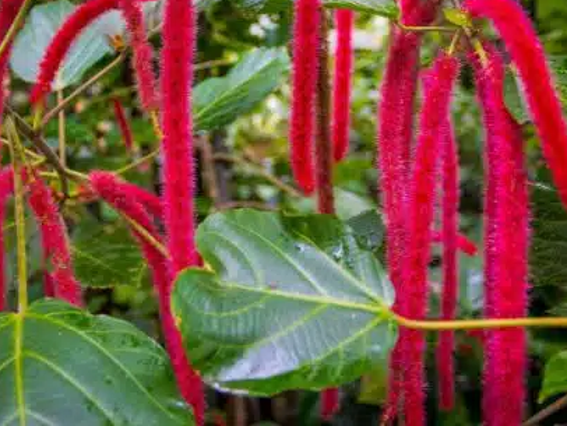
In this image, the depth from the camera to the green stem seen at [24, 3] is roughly 940 mm.
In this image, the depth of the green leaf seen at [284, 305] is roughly 861 mm.
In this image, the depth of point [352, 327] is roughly 858 mm.
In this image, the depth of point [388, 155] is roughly 928 mm.
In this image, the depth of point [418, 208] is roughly 849 mm.
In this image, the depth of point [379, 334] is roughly 852 mm.
